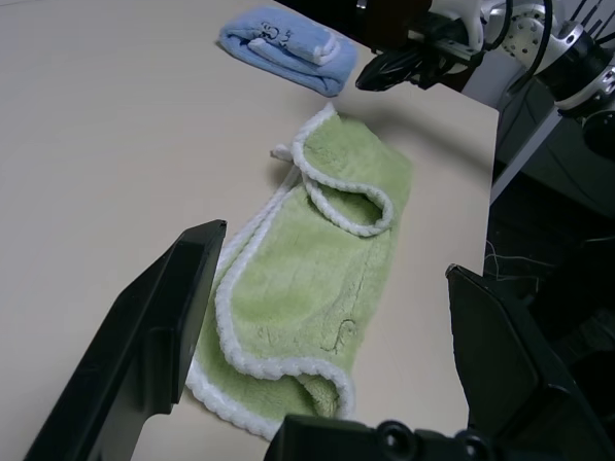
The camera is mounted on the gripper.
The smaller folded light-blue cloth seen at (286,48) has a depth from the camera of 501 mm.
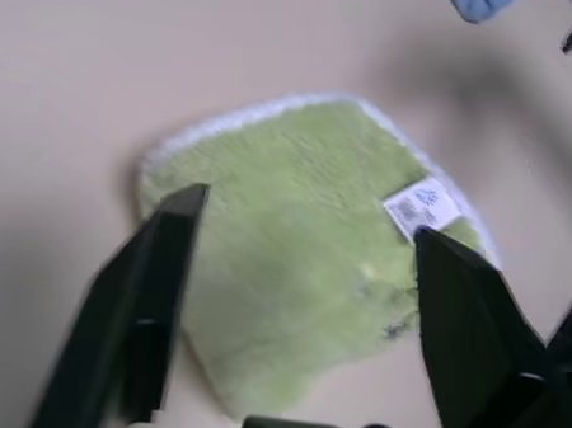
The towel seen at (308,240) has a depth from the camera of 244 mm.
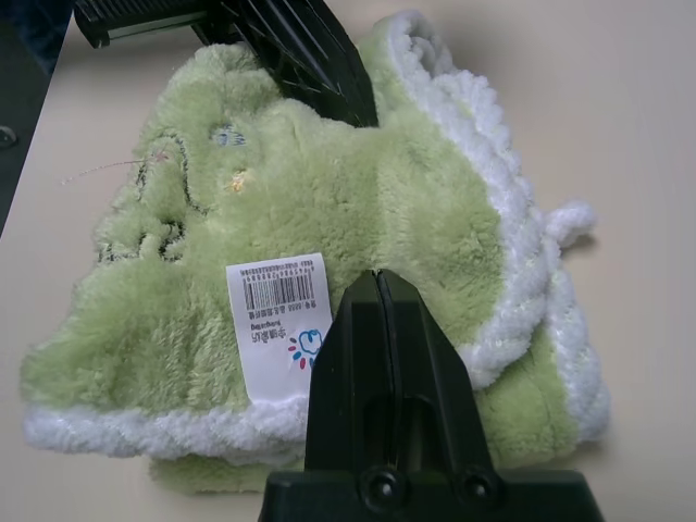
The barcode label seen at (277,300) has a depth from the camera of 118 mm.
